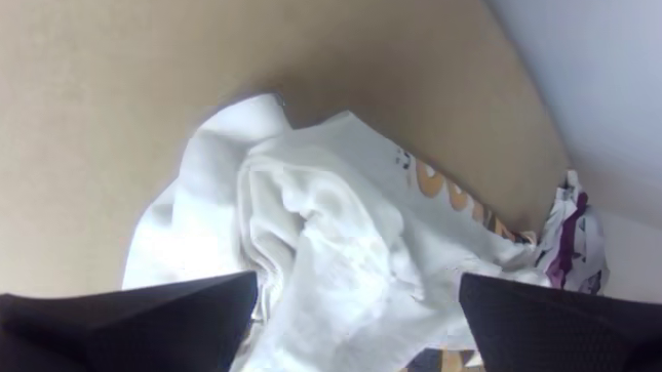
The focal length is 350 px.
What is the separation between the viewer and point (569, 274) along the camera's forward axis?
63.3cm

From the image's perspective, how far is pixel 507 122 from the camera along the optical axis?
1.275 ft

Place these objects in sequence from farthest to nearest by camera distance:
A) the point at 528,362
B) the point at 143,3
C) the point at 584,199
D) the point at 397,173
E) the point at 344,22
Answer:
the point at 584,199
the point at 397,173
the point at 344,22
the point at 143,3
the point at 528,362

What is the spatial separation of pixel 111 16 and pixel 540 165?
61.3 cm

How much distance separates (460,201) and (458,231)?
29 millimetres

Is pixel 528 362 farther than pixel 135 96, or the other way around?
pixel 135 96

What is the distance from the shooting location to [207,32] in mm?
150

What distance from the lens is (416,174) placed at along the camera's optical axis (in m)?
0.272

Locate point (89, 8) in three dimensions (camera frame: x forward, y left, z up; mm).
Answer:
(111, 104, 75)

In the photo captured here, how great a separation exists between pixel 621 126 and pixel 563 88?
18.9 centimetres

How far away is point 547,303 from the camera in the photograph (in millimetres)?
61

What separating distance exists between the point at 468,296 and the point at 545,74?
0.593 metres

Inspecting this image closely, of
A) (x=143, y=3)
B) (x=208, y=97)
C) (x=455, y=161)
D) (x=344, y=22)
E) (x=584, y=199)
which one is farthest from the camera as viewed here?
(x=584, y=199)

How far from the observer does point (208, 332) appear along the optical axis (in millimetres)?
79

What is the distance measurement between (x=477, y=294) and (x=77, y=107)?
16.7 cm

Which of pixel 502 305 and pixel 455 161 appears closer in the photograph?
pixel 502 305

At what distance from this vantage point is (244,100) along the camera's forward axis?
16.0 cm

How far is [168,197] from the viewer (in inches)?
6.16

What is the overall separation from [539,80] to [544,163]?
0.159 meters

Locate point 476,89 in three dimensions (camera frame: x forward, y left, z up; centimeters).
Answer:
(32.2, -14.3, 9.7)

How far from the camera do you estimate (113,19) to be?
120 millimetres

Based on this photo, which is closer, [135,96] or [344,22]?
[135,96]

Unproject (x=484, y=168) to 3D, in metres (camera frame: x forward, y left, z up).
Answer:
(0.372, -0.172, 0.020)
